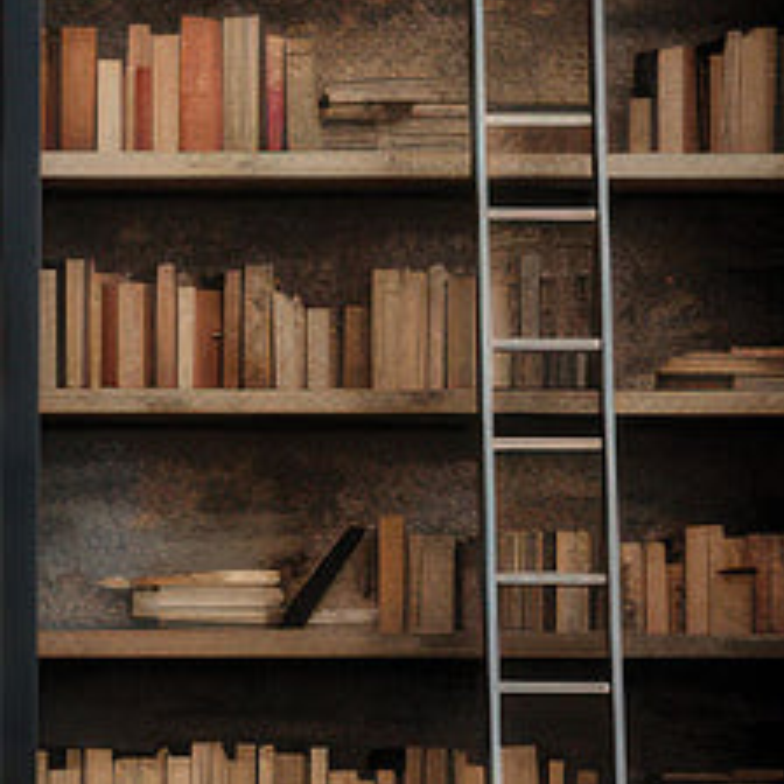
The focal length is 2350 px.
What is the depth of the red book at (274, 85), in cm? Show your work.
Opposite edges: (275, 33), (274, 151)
True span ≈ 27.0 cm
Apparent span = √((275 - 274)² + (151 - 33)²) = 118 px
Depth = focal length · true span / apparent span = 2350 · 27.0 / 118 = 537.7 cm
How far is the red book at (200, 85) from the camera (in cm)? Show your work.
Opposite edges: (200, 18), (200, 152)
True span ≈ 30.6 cm
Apparent span = 152 - 18 = 134 px
Depth = focal length · true span / apparent span = 2350 · 30.6 / 134 = 536.6 cm
